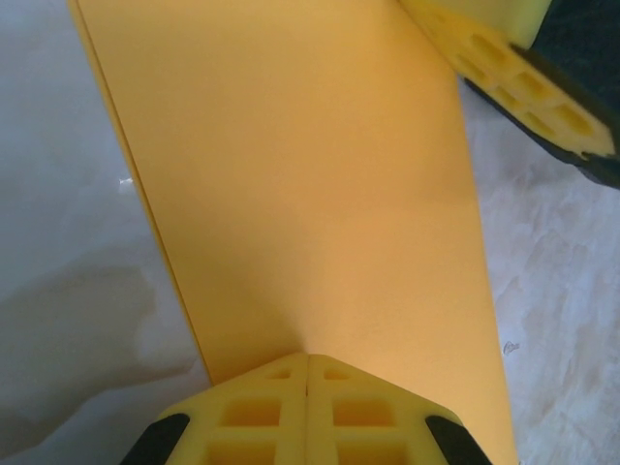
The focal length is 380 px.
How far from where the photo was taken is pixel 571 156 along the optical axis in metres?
0.096

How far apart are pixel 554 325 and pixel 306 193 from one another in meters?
0.163

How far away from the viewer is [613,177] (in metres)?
0.088

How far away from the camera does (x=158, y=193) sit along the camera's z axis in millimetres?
69

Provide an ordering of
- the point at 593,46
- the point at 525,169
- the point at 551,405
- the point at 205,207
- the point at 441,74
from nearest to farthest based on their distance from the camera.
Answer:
the point at 593,46
the point at 205,207
the point at 441,74
the point at 525,169
the point at 551,405

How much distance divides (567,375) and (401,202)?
0.171 metres

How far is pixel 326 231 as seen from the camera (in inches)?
3.62

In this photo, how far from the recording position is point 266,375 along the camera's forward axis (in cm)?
7.9

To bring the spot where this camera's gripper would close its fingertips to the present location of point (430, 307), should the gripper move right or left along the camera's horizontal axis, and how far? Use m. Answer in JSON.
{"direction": "right", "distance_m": 0.040}

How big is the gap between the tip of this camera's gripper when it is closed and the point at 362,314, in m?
0.022

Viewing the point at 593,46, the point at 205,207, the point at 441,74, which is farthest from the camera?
the point at 441,74

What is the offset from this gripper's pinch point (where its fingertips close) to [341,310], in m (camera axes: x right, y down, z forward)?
(0.009, -0.015, 0.005)

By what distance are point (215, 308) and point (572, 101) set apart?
0.252 ft

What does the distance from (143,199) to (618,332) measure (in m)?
0.300

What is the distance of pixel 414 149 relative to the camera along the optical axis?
0.346 ft

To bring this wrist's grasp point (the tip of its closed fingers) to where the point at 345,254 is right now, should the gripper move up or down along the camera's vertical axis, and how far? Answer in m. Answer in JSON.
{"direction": "up", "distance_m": 0.030}

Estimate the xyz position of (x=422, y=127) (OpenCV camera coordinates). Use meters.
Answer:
(0.033, -0.030, 0.106)

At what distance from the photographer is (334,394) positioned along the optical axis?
7.1 cm

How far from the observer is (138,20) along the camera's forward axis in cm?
6.3

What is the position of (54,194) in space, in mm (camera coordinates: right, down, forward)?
(-40, -7, 60)

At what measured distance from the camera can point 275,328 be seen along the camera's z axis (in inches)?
3.44

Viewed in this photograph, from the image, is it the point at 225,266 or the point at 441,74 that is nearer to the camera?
the point at 225,266

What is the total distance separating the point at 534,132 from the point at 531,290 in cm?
8.8

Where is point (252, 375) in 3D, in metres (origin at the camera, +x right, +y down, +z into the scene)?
(-0.011, 0.029, 0.079)

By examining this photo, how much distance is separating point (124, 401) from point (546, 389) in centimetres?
20.0

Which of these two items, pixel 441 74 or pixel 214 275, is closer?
pixel 214 275

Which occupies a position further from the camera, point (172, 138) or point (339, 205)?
point (339, 205)
